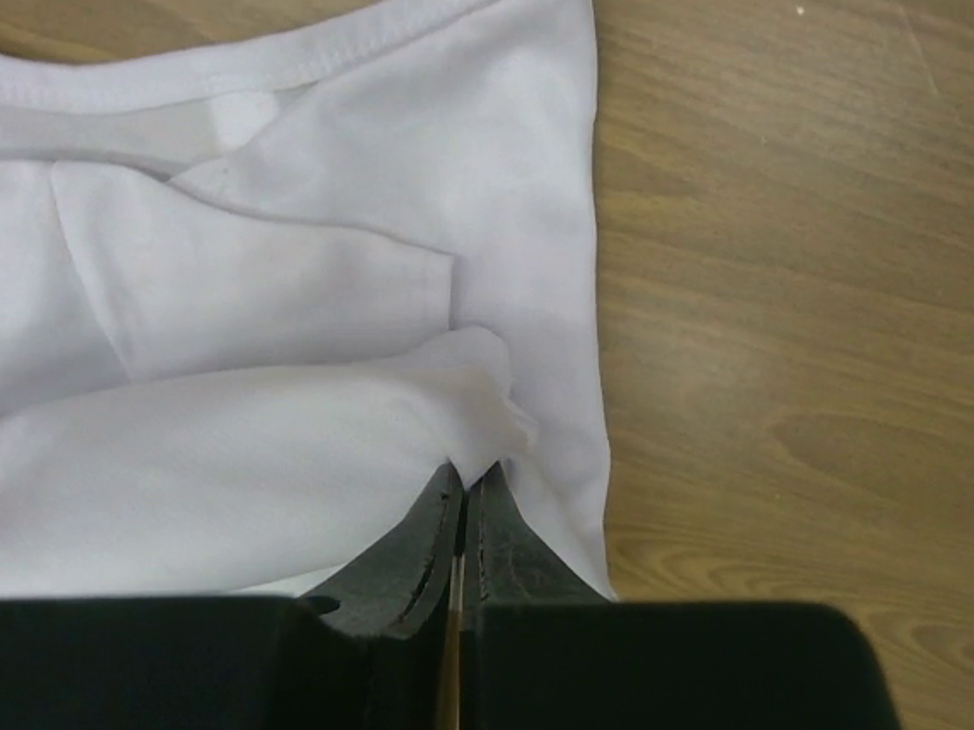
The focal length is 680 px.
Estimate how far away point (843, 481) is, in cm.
24.5
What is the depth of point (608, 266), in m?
0.216
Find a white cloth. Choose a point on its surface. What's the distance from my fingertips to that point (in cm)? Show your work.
Where the fingertips would meet: pixel (471, 477), depth ≈ 14.9 cm
White cloth: pixel (348, 188), depth ≈ 20.7 cm
Ahead = object depth - fingertip depth = 20.7 - 14.9 = 5.8 cm
Right of the fingertips ≈ -4.0 cm
Down from the fingertips ≈ -8.1 cm
Distance = sqrt(ahead^2 + right^2 + down^2) = sqrt(5.8^2 + (-4.0)^2 + (-8.1)^2) = 10.7 cm
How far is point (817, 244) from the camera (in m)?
0.208
